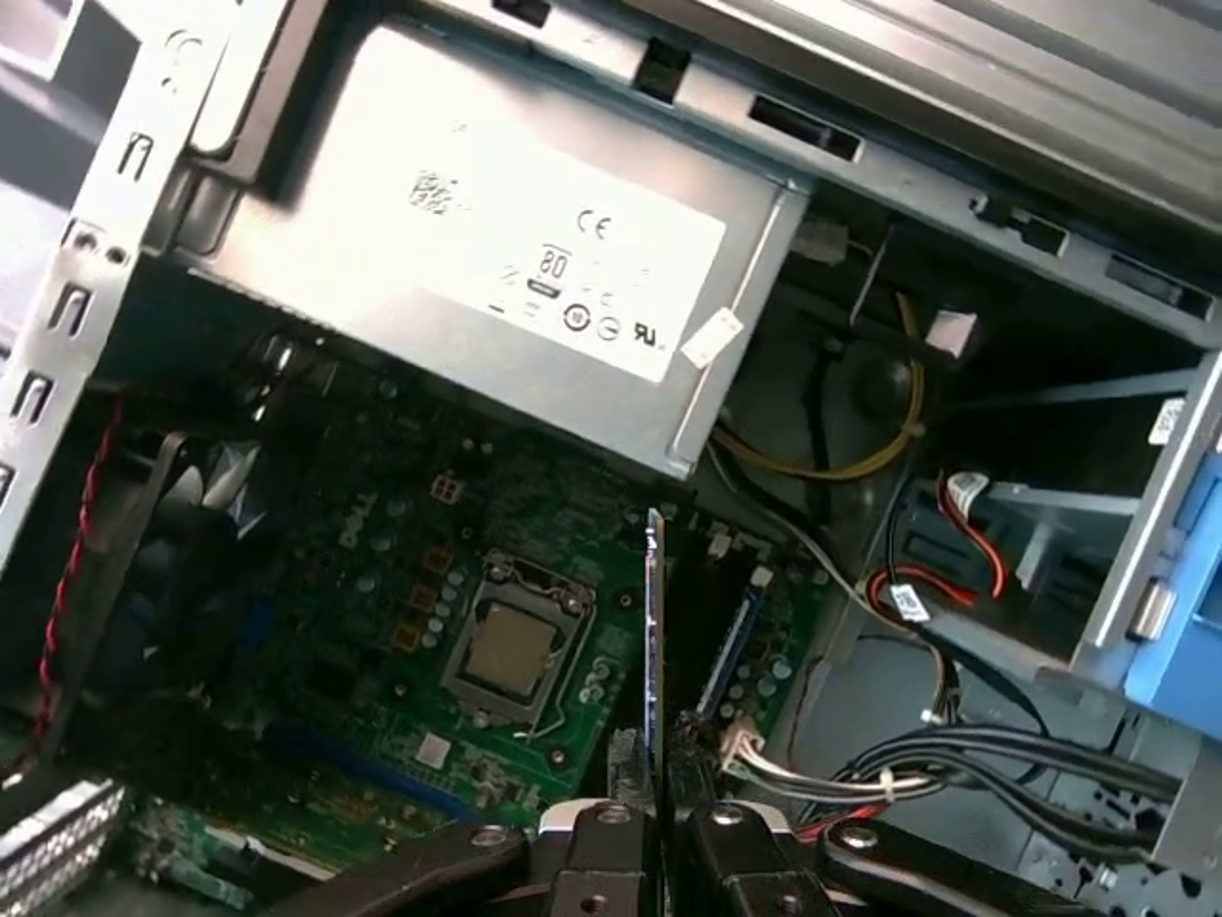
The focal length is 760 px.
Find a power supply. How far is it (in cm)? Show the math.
Location: (361, 174)
Endpoints: (441, 376), (563, 91)
Size in pixels = sqrt((563 - 441)^2 + (376 - 91)^2) = 310 px
True size: about 7.5 cm
Distance from the camera = focal length * true size / size in pixels = 760 * 7.5 / 310 = 18.4 cm
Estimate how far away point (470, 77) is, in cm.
18.3
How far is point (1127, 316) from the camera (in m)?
0.182
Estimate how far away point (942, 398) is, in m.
0.331
